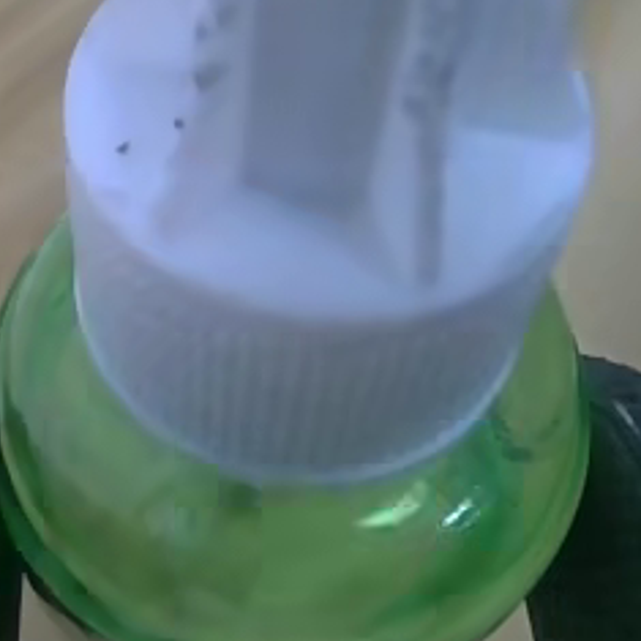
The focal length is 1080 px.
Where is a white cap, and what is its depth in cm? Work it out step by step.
Position in the image: (274, 222)
Endpoints: (78, 49), (575, 62)
Apparent size = sqrt((575 - 78)^2 + (62 - 49)^2) = 497 px
Real size ≈ 2.8 cm
Depth = focal length * real size / apparent size = 1080 * 2.8 / 497 = 6.1 cm
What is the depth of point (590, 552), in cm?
7.4
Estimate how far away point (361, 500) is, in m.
0.065
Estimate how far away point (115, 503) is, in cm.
6.8
